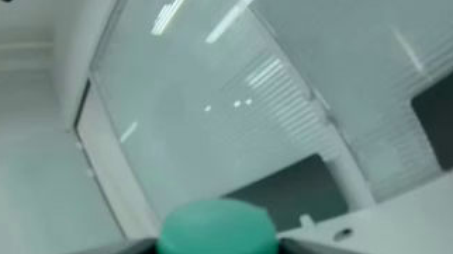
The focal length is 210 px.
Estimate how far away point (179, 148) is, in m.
1.12
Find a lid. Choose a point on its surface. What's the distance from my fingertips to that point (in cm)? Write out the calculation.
Where the fingertips would meet: at (201, 238), depth ≈ 10.7 cm
Lid: at (217, 226), depth ≈ 10.0 cm
Ahead = object depth - fingertip depth = 10.0 - 10.7 = -0.7 cm
Right of the fingertips ≈ 0.8 cm
Down from the fingertips ≈ -1.0 cm
Distance = sqrt(ahead^2 + right^2 + down^2) = sqrt((-0.7)^2 + 0.8^2 + (-1.0)^2) = 1.5 cm
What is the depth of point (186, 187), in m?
1.15
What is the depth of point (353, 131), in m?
0.60
